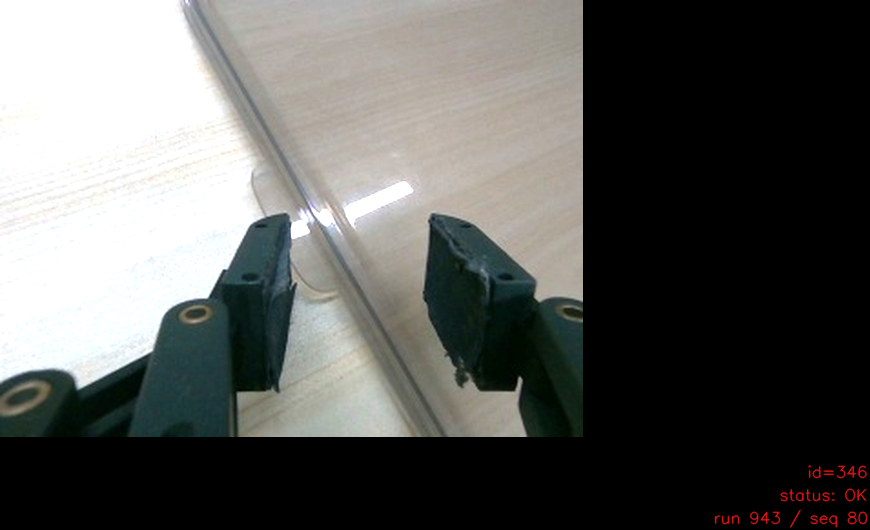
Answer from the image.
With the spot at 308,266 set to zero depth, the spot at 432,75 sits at 51 mm.
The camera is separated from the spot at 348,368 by 97 mm.
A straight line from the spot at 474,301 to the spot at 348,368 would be 39 mm long.
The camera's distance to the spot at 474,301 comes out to 72 mm.
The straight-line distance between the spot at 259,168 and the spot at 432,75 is 89 mm.
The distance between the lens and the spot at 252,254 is 80 mm.
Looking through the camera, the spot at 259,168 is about 122 mm away.
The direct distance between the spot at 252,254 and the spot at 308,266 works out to 31 mm.
